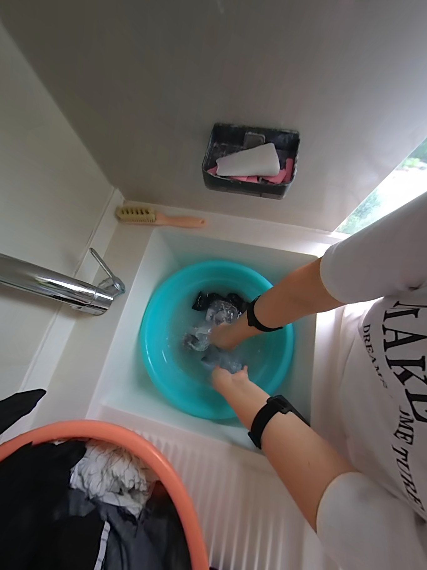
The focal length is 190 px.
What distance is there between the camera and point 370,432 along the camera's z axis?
23.3 centimetres

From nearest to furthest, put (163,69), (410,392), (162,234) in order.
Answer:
(410,392)
(163,69)
(162,234)

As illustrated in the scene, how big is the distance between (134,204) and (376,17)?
1.591 ft

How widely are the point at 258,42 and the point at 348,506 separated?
424mm

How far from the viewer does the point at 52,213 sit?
44.9 centimetres

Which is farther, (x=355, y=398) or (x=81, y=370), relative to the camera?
(x=81, y=370)

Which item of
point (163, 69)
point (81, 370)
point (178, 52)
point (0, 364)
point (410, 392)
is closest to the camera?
point (410, 392)

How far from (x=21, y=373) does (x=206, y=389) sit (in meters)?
0.383

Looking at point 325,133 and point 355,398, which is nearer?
point 355,398

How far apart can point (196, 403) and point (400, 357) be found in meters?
0.395

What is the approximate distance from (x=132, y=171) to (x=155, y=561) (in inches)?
26.21

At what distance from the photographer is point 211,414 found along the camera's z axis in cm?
42.8

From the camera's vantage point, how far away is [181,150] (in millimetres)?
372

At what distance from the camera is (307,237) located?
46.6cm

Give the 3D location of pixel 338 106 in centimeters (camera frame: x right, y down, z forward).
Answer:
(17.5, -24.9, 26.9)

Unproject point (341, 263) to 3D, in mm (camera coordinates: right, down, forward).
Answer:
(163, -28, 244)

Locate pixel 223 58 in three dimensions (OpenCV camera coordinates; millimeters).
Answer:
(9, -213, 181)

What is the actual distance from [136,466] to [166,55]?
544 millimetres

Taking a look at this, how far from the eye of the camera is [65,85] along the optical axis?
0.351m

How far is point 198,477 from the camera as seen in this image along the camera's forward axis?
39.0 cm

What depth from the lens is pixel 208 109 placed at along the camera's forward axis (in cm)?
26.5

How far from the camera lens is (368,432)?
23.7 cm

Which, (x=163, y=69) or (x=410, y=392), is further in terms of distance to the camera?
(x=163, y=69)
